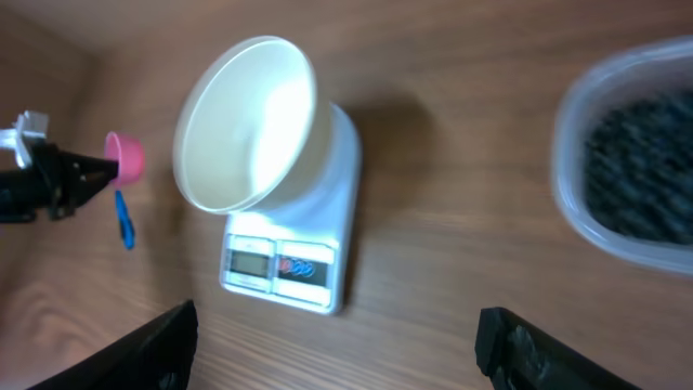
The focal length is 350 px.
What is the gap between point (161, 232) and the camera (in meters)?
0.52

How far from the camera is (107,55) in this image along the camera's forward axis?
0.83 meters

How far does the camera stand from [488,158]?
11.48 inches

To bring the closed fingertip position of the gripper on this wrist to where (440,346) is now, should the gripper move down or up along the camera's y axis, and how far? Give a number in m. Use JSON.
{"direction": "down", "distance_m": 0.085}

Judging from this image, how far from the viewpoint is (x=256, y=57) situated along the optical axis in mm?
344

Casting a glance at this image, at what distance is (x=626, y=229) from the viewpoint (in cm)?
18.8

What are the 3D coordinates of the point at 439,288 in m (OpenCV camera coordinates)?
(0.079, 0.077, 0.287)

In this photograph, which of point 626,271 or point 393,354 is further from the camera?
point 393,354

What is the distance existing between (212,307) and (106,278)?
271 mm

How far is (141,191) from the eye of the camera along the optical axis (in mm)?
580

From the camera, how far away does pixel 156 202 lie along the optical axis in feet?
1.79

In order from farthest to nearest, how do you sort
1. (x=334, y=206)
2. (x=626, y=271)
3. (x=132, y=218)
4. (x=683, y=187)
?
(x=132, y=218) > (x=334, y=206) > (x=626, y=271) > (x=683, y=187)

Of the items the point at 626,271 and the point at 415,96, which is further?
the point at 415,96

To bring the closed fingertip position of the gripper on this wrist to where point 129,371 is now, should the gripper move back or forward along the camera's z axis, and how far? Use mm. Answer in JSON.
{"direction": "back", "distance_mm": 31}

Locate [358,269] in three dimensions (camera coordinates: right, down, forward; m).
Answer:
(0.015, 0.070, 0.330)

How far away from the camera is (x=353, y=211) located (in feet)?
1.12

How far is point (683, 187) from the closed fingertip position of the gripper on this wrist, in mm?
197

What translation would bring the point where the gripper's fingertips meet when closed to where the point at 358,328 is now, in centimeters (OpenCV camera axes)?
(1.5, 8.6, 22.0)

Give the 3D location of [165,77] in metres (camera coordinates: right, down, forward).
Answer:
(-0.326, -0.214, 0.639)

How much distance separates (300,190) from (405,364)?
168 mm

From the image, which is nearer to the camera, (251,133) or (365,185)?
(365,185)

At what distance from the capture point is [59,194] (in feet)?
1.39

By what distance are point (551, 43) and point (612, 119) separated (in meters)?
0.11

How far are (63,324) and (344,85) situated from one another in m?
0.64

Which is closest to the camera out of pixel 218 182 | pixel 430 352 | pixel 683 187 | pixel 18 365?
pixel 683 187

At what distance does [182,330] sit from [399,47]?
35.7 centimetres

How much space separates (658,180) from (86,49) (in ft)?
3.65
